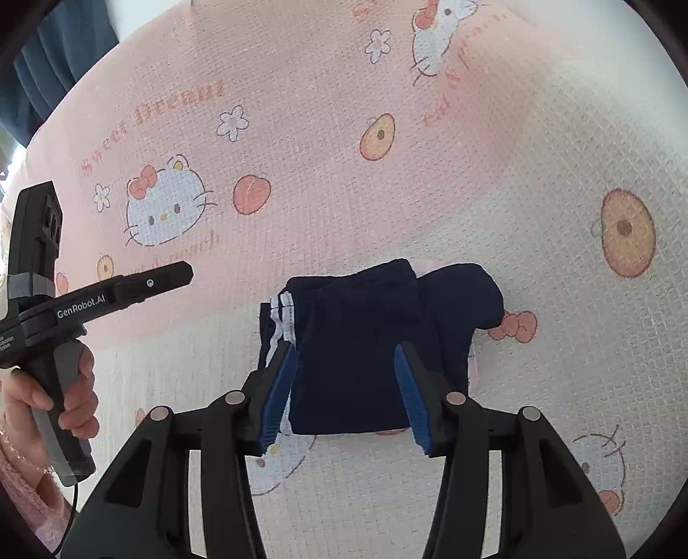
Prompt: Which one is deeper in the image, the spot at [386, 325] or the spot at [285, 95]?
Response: the spot at [285, 95]

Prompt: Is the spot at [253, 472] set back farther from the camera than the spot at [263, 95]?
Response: no

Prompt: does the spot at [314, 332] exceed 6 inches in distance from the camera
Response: yes

